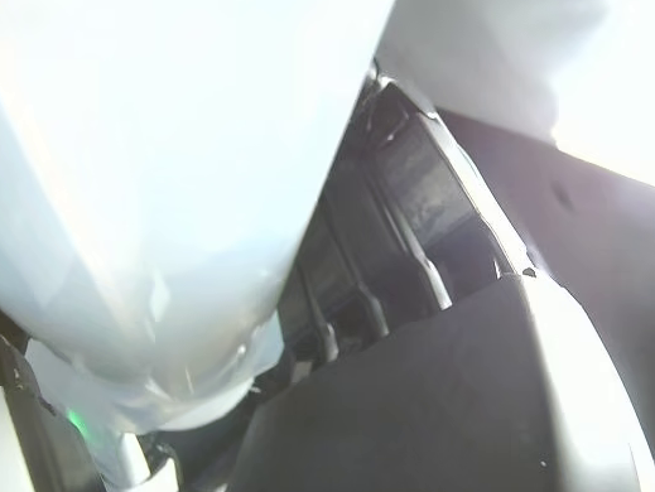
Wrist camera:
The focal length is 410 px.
viewer distance to pixel x=636, y=42 ... 0.33m.
sensor-to-pixel x=513, y=33 distance ... 0.37m.
pixel x=521, y=140 distance to camera ... 0.43m.
pixel x=454, y=58 depth from viewpoint ... 0.42m.
distance camera to pixel x=437, y=1 ... 0.39m.
pixel x=600, y=99 z-depth ... 0.37m.
depth reading for pixel x=456, y=59 ... 0.42m.
